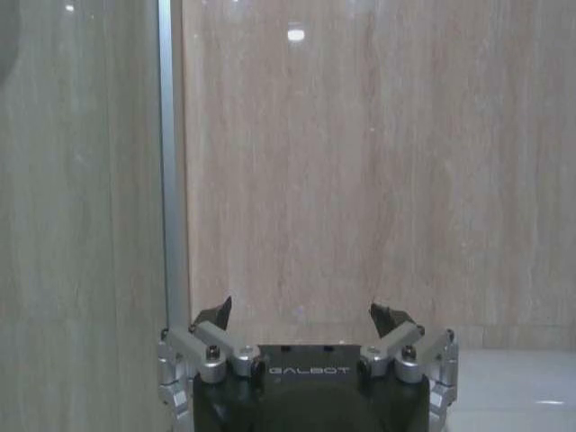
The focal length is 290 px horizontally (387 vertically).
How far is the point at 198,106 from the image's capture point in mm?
519

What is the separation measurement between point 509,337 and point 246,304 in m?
0.46

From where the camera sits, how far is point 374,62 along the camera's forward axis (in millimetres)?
512

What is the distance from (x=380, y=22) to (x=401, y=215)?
0.26 metres

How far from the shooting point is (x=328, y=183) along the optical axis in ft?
1.68

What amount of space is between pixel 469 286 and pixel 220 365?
509mm

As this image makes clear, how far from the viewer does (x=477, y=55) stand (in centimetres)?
50.1

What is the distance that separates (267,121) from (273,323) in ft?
0.88

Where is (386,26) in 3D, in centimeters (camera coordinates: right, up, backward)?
(17.4, 26.8, -51.1)

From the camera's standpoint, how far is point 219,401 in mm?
107

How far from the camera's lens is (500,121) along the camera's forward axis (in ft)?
1.63

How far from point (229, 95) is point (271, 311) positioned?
0.30 m

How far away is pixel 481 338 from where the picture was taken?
0.49 meters

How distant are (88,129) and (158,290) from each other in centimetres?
25.4

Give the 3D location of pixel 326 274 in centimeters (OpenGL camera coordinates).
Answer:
(6.4, -6.5, -50.7)

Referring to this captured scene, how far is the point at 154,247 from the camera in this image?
50.4 centimetres

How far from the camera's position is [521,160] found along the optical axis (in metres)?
0.49

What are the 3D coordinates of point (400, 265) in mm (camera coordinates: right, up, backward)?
(193, -52, -502)
